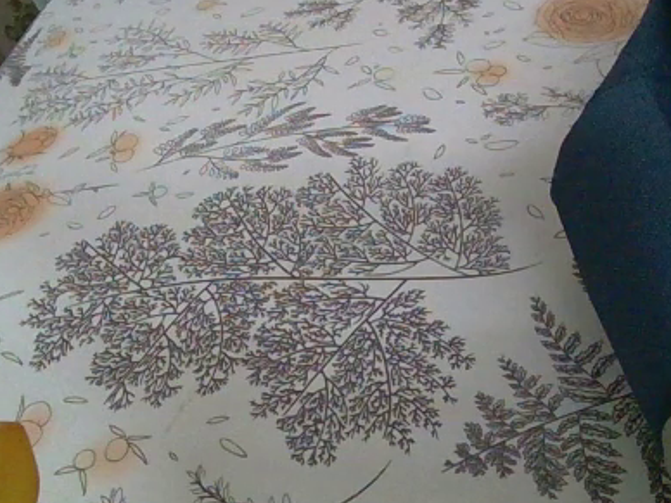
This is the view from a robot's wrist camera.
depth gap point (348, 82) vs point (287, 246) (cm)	5
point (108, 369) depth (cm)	20
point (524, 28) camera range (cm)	26
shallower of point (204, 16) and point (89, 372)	point (89, 372)
